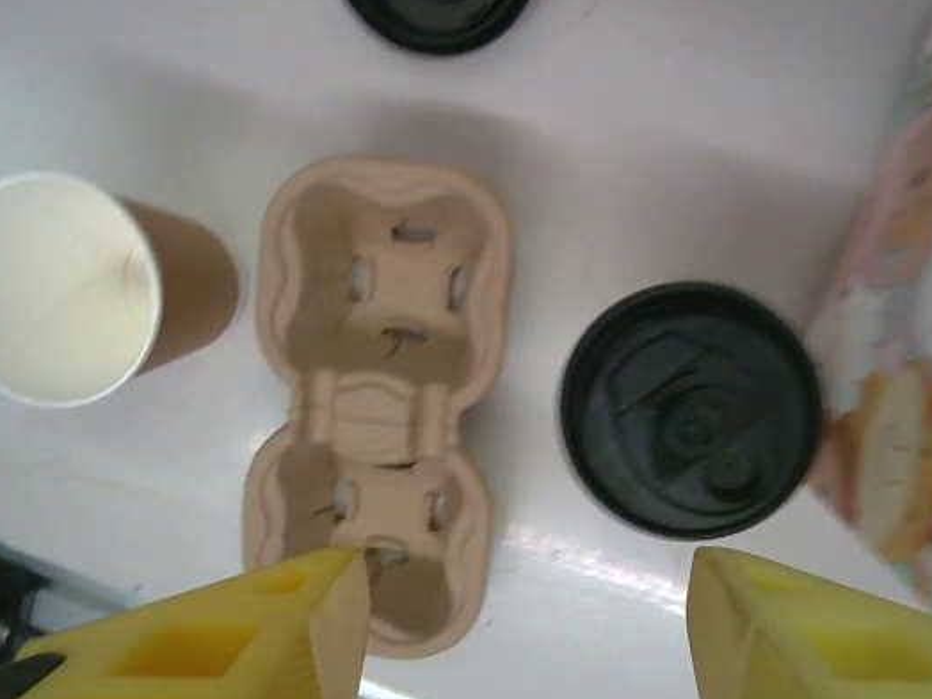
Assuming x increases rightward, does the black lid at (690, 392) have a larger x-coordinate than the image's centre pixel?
yes

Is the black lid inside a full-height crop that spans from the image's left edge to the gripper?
no

